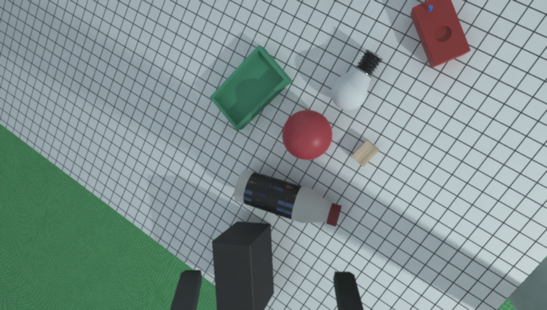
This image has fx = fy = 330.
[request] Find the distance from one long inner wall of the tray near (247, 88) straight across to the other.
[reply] 5.5cm.
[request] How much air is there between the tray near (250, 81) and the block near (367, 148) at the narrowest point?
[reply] 13.2cm.
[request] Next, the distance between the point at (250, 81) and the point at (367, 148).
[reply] 19.3cm.
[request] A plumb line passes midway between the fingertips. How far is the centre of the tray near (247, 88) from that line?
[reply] 17.0cm.
